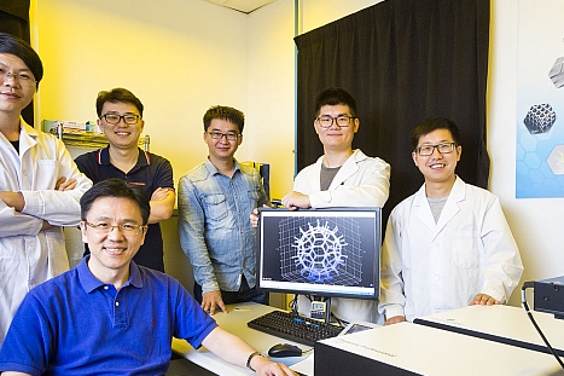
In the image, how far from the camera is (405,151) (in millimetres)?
2669

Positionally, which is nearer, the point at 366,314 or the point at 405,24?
the point at 366,314

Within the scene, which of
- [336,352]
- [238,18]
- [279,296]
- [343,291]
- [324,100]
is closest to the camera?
[336,352]

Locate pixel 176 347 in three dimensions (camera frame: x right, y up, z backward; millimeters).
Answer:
(-399, -620, -1849)

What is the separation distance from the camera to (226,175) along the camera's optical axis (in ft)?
8.62

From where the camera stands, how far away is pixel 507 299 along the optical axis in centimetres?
195

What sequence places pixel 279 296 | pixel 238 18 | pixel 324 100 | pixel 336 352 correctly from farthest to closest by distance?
pixel 238 18, pixel 279 296, pixel 324 100, pixel 336 352

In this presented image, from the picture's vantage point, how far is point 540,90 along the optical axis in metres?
2.11

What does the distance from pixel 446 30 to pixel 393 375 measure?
2195mm

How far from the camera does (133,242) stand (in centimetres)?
158

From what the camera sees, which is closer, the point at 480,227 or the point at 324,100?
the point at 480,227

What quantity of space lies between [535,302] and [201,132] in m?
3.36

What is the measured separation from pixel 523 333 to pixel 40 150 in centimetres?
193

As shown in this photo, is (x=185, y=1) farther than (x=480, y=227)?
Yes

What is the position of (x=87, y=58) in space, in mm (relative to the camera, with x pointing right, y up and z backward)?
(-1250, 832, -3379)

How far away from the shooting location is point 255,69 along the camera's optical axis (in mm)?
4035

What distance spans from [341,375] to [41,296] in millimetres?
1033

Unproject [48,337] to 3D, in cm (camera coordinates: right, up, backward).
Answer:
(-67, -44, -144)

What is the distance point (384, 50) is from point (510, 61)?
779mm

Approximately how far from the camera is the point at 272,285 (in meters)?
1.95

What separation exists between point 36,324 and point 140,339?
288 mm

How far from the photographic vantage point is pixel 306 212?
1.87 meters

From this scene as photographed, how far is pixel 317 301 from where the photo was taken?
1881mm
